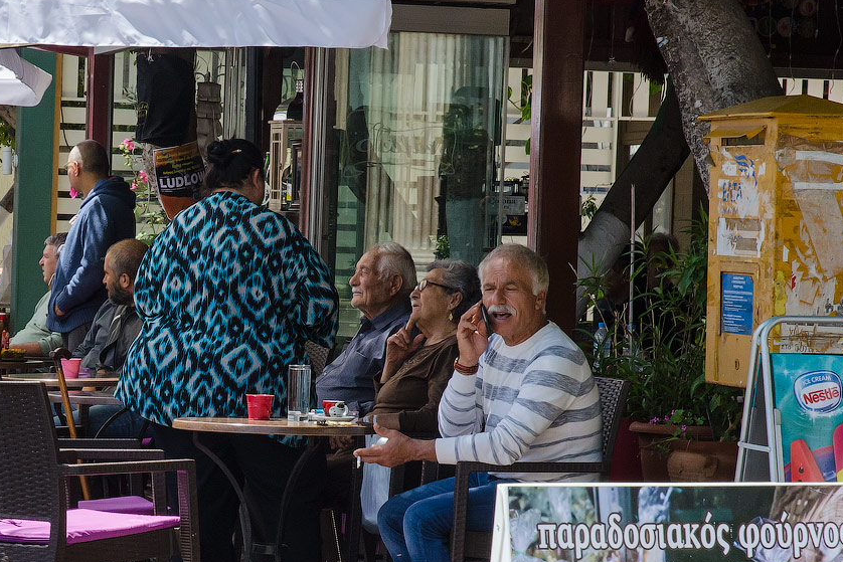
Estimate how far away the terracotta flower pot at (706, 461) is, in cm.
1205.5
